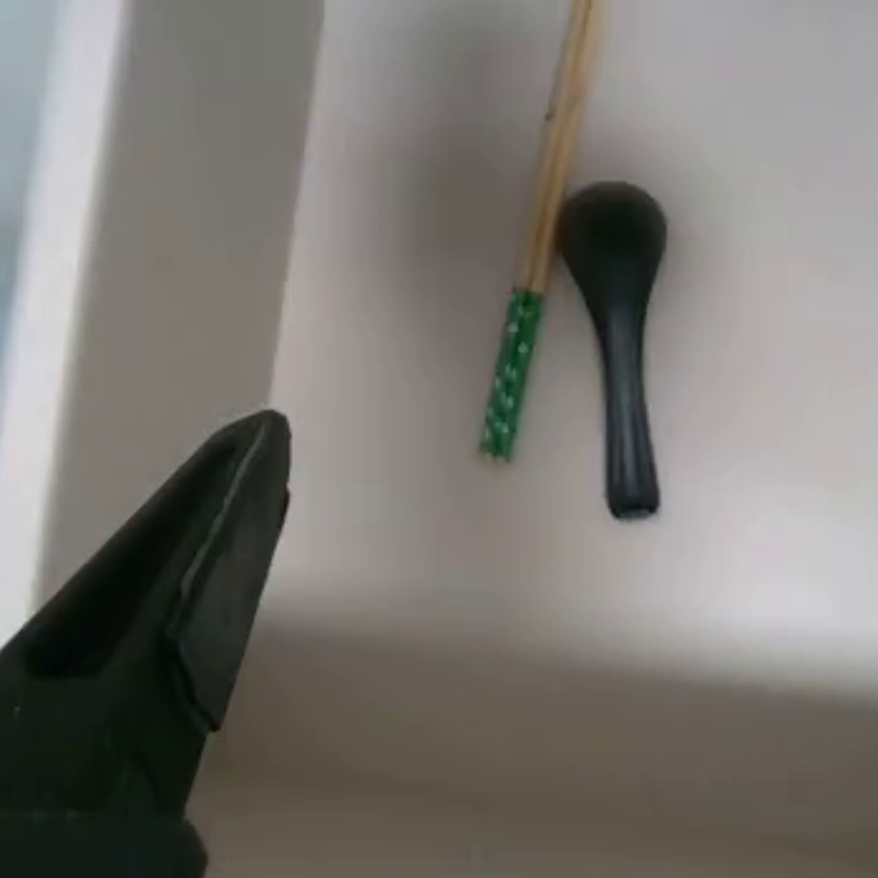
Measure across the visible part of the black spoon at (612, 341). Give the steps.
True span ≈ 13.9 cm
Edge pixels: (612, 184), (612, 511)
Span in pixels = 511 - 184 = 327 px
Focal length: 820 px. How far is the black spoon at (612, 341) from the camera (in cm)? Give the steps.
Depth = focal length · true span / span in pixels = 820 · 13.9 / 327 = 34.9 cm
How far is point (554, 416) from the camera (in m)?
0.360
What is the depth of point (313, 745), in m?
0.352
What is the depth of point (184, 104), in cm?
26.6
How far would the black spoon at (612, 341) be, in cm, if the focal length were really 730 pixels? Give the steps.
Depth = focal length · true span / span in pixels = 730 · 13.9 / 327 = 31.0 cm
